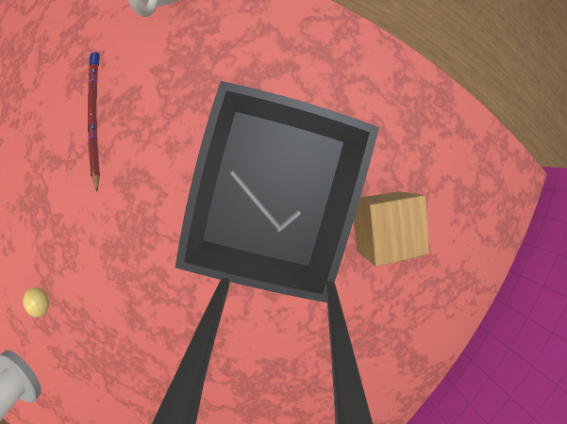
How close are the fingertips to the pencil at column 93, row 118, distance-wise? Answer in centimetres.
That's about 24.0 centimetres.

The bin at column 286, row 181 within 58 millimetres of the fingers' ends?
Nope.

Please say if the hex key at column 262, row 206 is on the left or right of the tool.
From what I can see, left.

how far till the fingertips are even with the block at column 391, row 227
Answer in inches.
3.1 inches in the pointing direction.

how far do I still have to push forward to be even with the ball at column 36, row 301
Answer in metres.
About 0.026 metres, forward only.

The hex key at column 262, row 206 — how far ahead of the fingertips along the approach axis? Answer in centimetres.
11.3 centimetres.

